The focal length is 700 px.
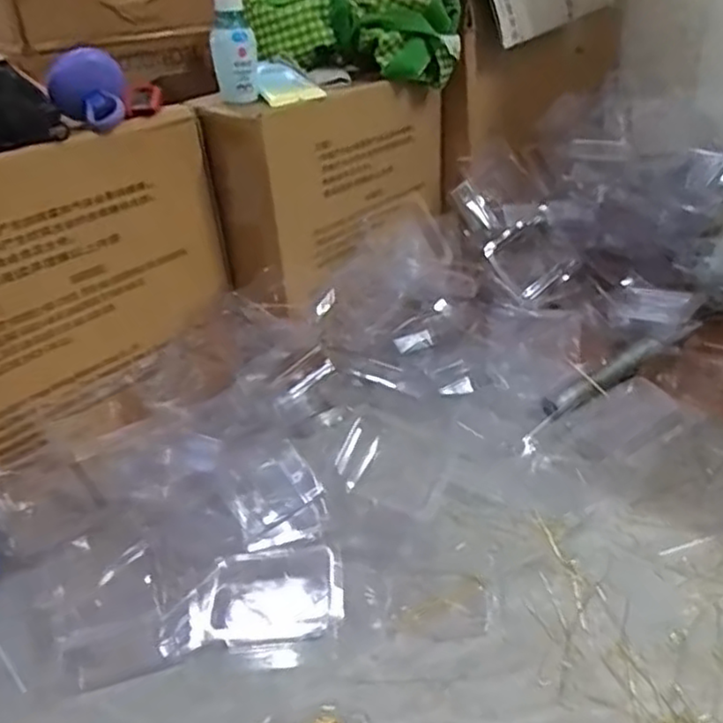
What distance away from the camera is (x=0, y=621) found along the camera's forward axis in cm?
50.0

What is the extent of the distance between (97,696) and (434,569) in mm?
231

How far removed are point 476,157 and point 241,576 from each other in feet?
1.845

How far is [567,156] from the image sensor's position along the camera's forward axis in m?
0.774

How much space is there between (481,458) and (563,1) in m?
0.580

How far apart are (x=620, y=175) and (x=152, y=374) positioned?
556mm

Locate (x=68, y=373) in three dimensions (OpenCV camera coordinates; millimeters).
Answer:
(-245, 10, 606)

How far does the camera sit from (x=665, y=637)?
436 mm

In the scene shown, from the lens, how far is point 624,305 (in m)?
0.753

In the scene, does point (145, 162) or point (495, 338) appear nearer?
point (145, 162)

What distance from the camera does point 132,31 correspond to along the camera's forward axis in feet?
2.622

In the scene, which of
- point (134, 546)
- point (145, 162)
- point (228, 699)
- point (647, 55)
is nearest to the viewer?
point (228, 699)

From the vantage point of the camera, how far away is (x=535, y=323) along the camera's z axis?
2.301ft

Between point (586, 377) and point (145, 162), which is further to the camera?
point (586, 377)

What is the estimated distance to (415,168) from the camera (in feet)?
2.649

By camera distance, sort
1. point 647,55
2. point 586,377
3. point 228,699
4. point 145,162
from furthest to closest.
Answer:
point 647,55
point 586,377
point 145,162
point 228,699

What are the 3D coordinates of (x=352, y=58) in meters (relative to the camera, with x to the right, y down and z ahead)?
(-0.009, -0.322, 0.751)

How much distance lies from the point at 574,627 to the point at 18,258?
1.575 ft

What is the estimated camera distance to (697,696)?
0.401 m

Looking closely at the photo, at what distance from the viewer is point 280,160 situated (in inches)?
25.50

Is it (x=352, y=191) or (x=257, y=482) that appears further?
(x=352, y=191)

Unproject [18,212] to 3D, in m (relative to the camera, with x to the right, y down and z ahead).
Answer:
(-0.251, -0.109, 0.532)

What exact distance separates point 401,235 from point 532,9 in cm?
29.4
